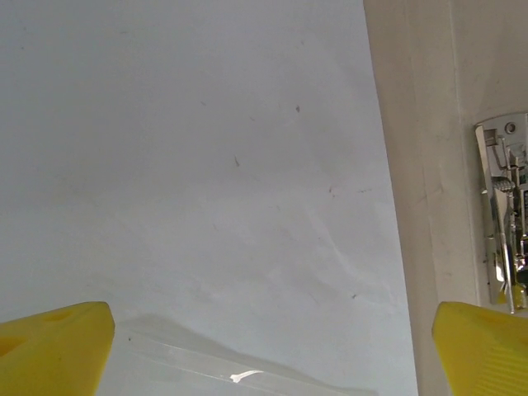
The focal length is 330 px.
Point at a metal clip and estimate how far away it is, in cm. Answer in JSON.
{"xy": [501, 135], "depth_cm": 16.3}
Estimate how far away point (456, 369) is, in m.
0.083
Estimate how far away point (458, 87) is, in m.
0.157
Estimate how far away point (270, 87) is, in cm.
14.8
